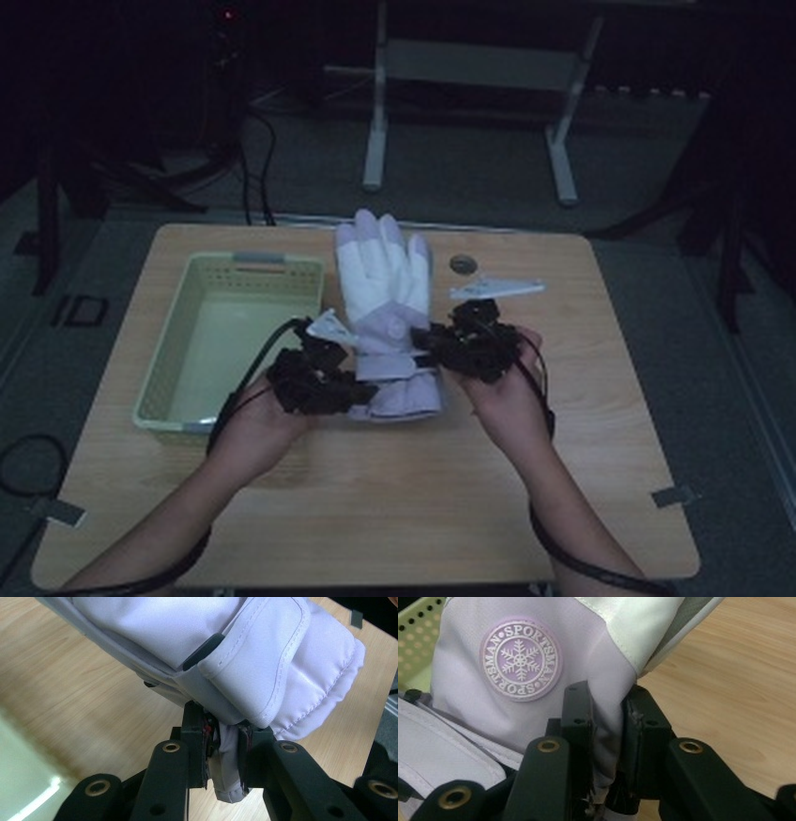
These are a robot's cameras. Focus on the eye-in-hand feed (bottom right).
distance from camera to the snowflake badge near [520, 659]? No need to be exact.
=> The camera is 4 inches from the snowflake badge near [520, 659].
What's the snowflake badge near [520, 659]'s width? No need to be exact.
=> I'd estimate 1 inch.
